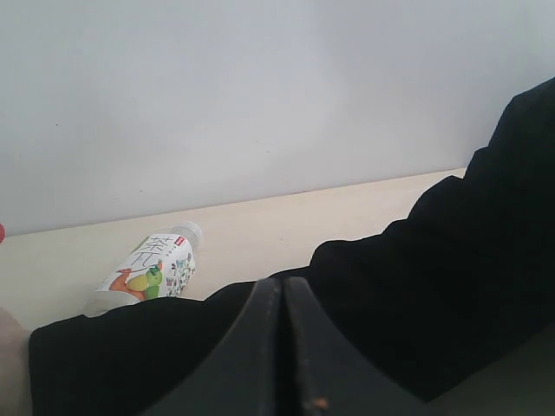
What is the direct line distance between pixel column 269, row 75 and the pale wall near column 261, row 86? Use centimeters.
roughly 2 centimeters

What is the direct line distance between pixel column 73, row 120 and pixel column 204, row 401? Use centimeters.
roughly 63 centimeters

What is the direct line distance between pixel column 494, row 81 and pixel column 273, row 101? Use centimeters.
roughly 34 centimeters

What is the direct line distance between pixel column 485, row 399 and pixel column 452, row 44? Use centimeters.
roughly 48 centimeters

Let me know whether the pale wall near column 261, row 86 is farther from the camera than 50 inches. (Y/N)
N

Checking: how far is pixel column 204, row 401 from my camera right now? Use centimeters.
roughly 6 centimeters

